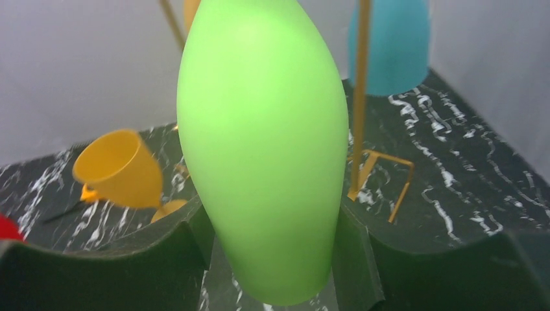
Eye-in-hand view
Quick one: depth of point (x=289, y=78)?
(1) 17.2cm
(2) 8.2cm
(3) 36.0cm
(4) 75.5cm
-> 2
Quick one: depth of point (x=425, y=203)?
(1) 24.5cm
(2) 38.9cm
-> 2
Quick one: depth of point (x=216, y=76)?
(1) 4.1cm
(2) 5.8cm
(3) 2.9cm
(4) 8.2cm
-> 4
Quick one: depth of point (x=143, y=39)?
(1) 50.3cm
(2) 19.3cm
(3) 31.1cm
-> 1
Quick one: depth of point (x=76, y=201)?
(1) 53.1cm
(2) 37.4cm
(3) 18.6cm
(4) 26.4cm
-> 1
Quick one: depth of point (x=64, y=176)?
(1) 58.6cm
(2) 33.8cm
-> 1
